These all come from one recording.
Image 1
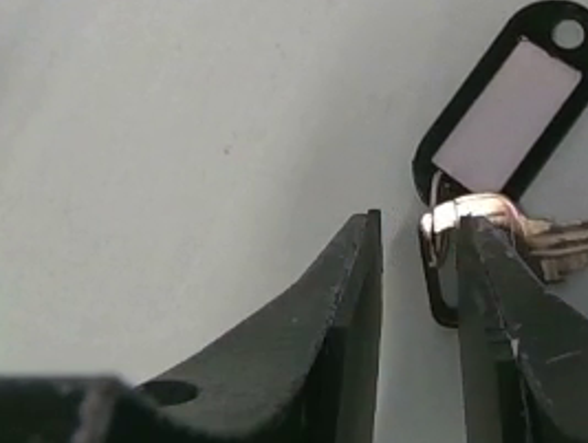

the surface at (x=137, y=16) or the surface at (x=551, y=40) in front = the surface at (x=551, y=40)
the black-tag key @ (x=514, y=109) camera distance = 16.4 centimetres
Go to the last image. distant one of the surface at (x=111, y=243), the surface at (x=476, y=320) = the surface at (x=111, y=243)
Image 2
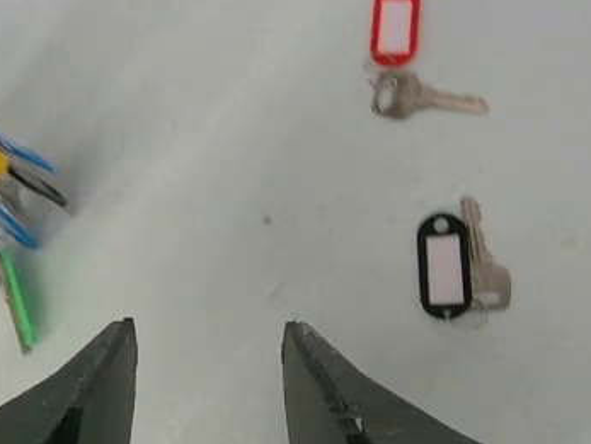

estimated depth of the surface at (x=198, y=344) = 30.6 centimetres
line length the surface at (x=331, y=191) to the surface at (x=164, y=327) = 10.2 centimetres
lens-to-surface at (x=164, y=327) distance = 31.0 centimetres
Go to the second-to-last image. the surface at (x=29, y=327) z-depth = 19.7 centimetres
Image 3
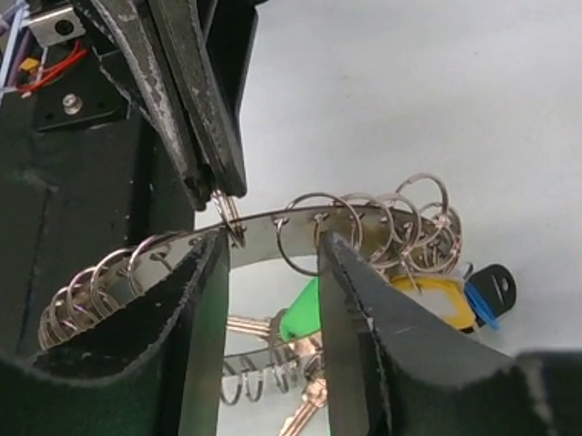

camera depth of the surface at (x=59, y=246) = 36.5 centimetres
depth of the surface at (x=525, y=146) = 31.6 centimetres
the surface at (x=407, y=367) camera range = 6.9 centimetres
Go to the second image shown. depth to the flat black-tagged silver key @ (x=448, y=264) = 30.8 centimetres
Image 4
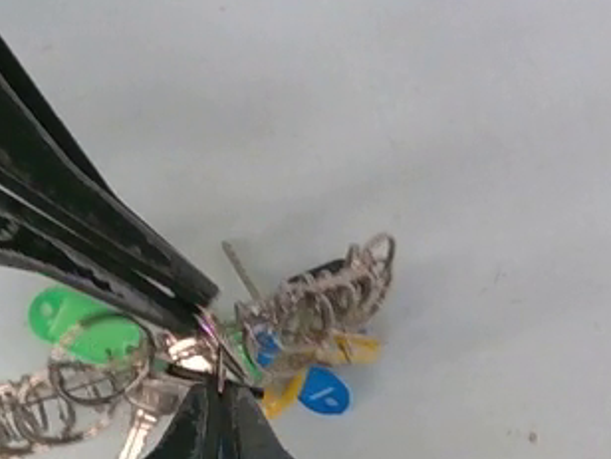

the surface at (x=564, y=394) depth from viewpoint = 33.7 centimetres
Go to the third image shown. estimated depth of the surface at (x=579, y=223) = 29.1 centimetres
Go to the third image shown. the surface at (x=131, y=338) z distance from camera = 8.3 centimetres
